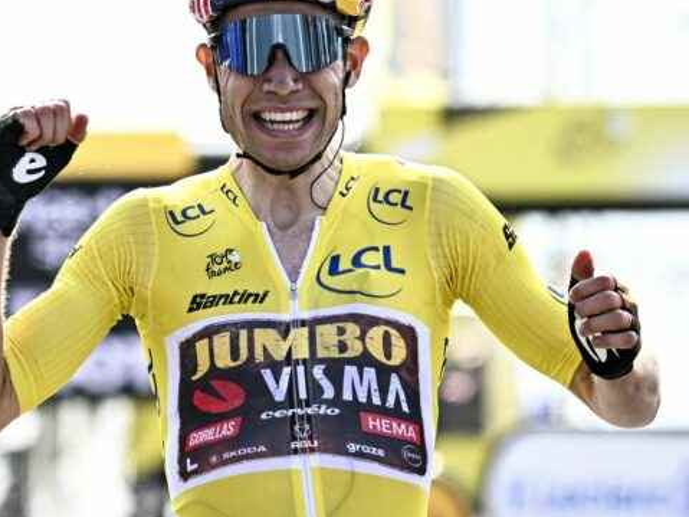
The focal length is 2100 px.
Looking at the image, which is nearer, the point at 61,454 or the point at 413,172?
the point at 413,172

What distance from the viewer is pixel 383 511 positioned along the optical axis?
4.47 meters

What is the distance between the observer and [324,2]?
468 cm

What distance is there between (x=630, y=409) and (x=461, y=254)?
0.50 metres

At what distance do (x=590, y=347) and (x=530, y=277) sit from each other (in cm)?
33

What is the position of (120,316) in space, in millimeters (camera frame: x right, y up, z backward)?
(-502, -129, -4681)

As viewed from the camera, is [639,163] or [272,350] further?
[639,163]

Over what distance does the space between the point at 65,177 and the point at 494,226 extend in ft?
42.6

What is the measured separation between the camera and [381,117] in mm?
17832

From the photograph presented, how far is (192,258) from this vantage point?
464cm

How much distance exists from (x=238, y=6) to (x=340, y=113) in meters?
0.33

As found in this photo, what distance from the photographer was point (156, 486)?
17.8 meters

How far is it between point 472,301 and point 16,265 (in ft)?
42.6

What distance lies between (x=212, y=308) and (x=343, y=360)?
1.02ft

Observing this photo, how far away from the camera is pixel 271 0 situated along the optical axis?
4665 mm

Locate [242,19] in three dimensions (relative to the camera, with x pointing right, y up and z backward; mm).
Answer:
(-227, 530, -4651)

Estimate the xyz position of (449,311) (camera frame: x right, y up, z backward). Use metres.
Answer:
(0.24, -0.12, -4.73)

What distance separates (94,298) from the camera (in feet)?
15.1

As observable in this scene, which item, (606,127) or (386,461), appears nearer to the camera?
(386,461)

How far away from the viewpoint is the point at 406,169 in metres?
4.77

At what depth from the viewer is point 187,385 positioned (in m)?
4.56
